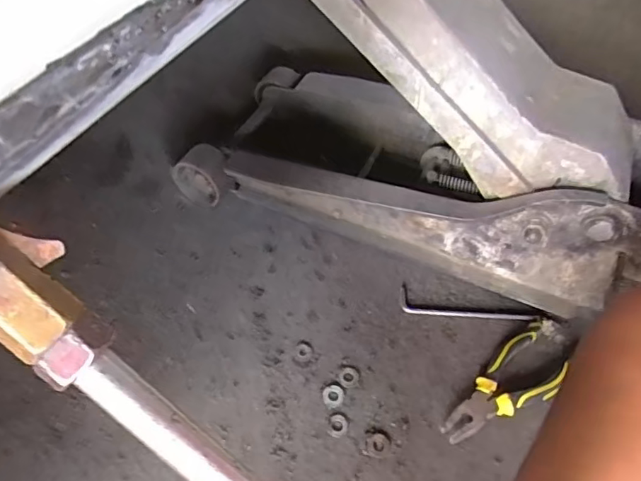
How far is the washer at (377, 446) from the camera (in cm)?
56.7
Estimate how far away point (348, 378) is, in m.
0.61
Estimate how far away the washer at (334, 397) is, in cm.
60.0
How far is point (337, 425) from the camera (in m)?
0.57
